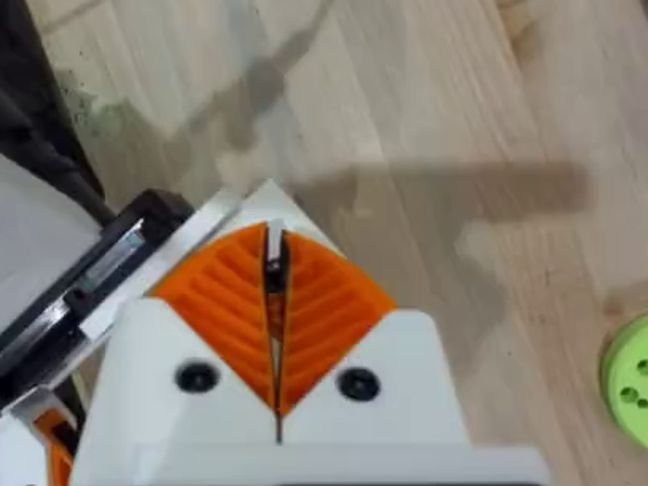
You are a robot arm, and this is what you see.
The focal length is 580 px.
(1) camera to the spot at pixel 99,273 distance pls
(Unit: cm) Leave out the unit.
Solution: 19.5
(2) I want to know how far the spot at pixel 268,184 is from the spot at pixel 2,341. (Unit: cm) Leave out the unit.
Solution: 11.0
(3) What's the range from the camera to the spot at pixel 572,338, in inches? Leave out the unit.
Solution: 14.9
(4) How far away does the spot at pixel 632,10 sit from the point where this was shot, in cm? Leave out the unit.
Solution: 35.5
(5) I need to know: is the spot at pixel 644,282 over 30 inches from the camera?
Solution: nope
